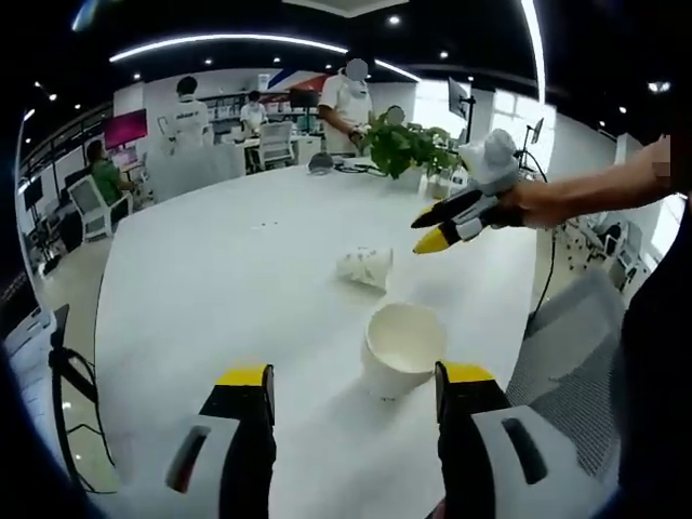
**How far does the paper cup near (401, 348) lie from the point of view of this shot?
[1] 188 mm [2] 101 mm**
[1] 188 mm

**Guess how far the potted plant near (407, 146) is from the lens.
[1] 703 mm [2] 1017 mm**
[1] 703 mm

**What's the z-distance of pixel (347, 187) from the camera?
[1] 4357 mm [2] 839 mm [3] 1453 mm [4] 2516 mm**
[2] 839 mm

